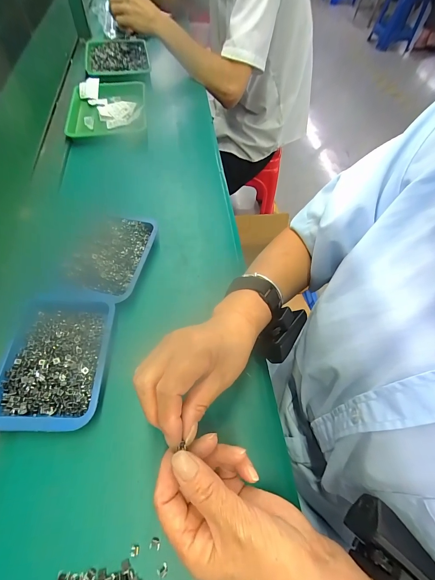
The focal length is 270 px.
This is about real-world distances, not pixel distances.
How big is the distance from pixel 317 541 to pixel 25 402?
29.5 cm

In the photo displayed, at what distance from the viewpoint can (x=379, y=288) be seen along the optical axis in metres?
0.23

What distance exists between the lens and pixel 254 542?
6.13 inches

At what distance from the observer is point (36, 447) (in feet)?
0.88

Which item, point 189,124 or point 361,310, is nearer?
point 361,310

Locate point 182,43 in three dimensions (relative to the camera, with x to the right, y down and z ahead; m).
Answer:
(-0.094, -0.629, 0.713)

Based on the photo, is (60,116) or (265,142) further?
(265,142)

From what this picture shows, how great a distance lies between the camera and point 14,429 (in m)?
0.25

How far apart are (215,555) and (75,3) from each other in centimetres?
123.0

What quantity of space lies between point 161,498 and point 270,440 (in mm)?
174

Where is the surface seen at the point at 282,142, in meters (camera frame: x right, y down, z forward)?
(0.235, -0.539, 1.030)

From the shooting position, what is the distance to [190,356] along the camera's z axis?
0.20 meters

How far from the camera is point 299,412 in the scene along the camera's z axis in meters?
0.37

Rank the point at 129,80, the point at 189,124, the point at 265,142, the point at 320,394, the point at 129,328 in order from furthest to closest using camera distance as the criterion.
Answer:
1. the point at 265,142
2. the point at 189,124
3. the point at 129,80
4. the point at 129,328
5. the point at 320,394

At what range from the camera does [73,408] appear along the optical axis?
0.28 metres

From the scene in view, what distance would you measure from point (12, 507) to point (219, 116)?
3.823ft

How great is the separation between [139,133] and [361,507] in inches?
25.89

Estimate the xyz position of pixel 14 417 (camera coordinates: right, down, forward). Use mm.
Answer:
(-208, 131, 255)

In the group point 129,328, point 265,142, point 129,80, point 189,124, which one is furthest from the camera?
point 265,142

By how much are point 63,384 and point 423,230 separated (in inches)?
14.36

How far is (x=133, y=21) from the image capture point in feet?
2.31

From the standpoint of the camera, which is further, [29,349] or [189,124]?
[189,124]

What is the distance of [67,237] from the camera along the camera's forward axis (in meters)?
0.71
